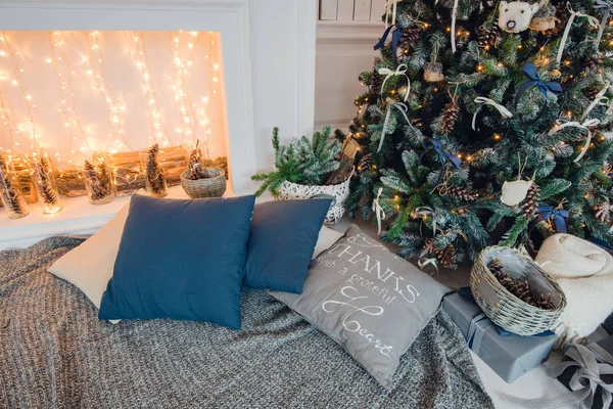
width check, the gray pillow with text at x=368, y=301 vs 87 centimeters: is it wider
[1] No
[2] Yes
1
Looking at the picture, what's the actual width of the woven basket of pine cones at x=526, y=287?
[1] 14 centimeters
[2] 27 centimeters
[3] 7 centimeters
[4] 4 centimeters
2
Width of the blue pillow at x=180, y=261 please.
[1] 81 centimeters
[2] 45 centimeters
[3] 146 centimeters
[4] 25 centimeters
2
what is distance of the woven basket of pine cones at x=526, y=287 to the camera
[1] 66 centimeters
[2] 120 centimeters
2
